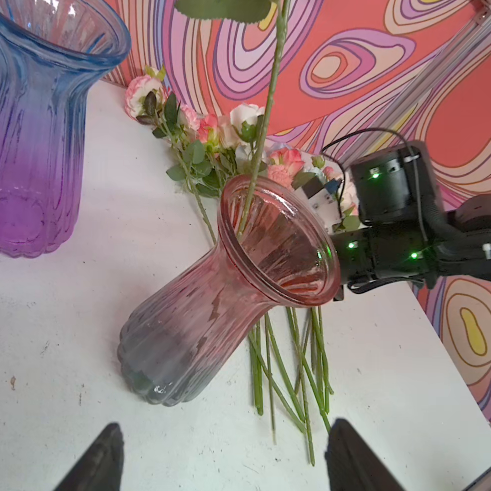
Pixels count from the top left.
quick check: the vase at (181, 335) left or right of the tool tip
=> Left
Would moving the gripper 300mm in its pointing direction leave it still before the vase at (181, 335)?
=> Nope
